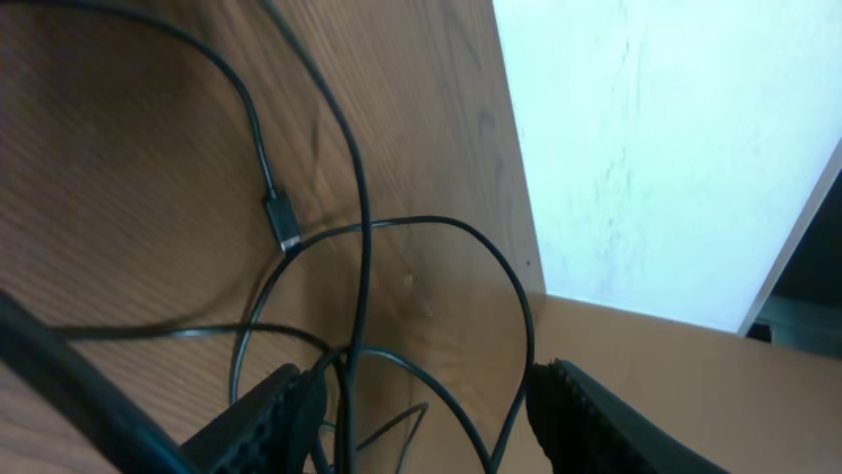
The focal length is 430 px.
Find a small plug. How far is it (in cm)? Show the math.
Position in the image: (276, 202)
Edges: (272, 190), (291, 248)
Apparent size = sqrt((291 - 272)**2 + (248 - 190)**2) = 61 px
True size ~ 3.9 cm
Distance from the camera = focal length * true size / apparent size = 430 * 3.9 / 61 = 27.5 cm
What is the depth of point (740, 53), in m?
0.431
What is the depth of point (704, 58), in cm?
44.8
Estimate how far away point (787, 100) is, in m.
0.450
